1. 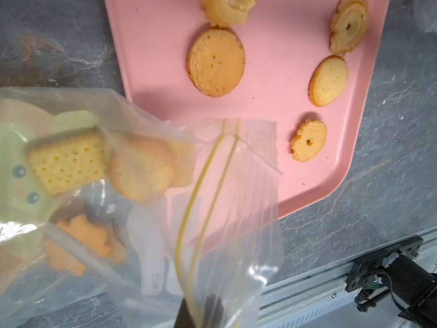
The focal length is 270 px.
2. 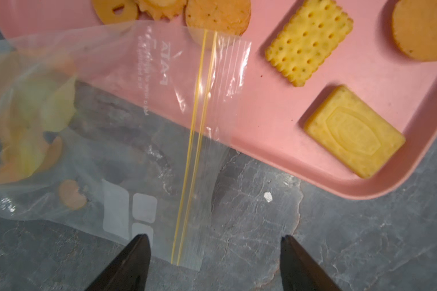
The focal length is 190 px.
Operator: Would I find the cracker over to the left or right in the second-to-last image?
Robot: Left.
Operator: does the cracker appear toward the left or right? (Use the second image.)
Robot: Right.
